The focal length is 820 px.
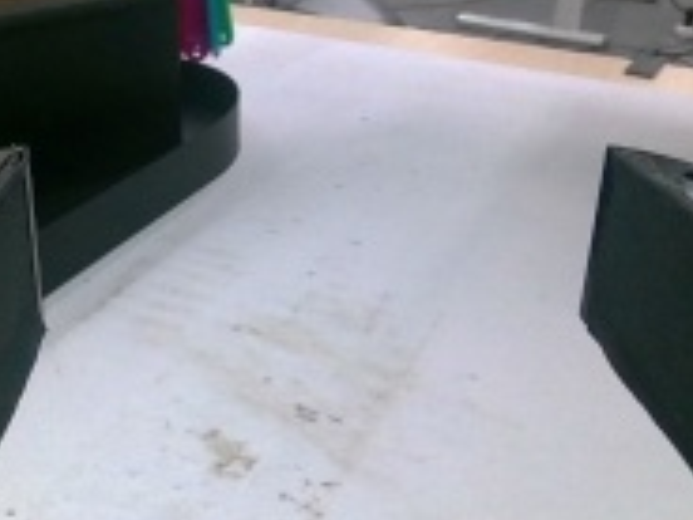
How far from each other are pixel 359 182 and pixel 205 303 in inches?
4.99

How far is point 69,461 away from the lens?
248mm

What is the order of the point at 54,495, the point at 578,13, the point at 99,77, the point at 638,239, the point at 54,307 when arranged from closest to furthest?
the point at 638,239 → the point at 54,495 → the point at 54,307 → the point at 99,77 → the point at 578,13

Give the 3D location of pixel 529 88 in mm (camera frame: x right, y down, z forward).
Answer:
(116, -112, 542)

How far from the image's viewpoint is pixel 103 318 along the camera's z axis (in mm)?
310

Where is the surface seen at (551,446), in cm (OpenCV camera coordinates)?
(6.2, 5.7, 26.8)

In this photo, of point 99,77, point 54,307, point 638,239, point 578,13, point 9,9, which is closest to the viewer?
point 638,239

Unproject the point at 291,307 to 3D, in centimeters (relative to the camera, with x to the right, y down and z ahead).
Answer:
(-2.2, 1.8, 32.3)

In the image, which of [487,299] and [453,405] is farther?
[487,299]

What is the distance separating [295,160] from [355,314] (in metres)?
0.14

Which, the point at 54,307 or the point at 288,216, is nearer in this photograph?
the point at 54,307

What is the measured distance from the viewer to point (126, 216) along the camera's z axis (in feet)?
1.15

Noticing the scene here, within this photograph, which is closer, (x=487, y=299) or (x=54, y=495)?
(x=54, y=495)

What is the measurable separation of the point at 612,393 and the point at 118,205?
8.07 inches

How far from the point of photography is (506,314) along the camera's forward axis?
32.6cm

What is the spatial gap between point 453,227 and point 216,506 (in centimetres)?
18.7

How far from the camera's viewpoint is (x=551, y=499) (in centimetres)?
25.0

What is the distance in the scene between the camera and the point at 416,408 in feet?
0.91

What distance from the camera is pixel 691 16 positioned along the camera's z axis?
9.892 feet

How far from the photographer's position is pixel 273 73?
0.55 m

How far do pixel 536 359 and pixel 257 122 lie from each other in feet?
0.79

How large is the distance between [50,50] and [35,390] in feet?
0.55

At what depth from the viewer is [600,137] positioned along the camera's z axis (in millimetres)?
477
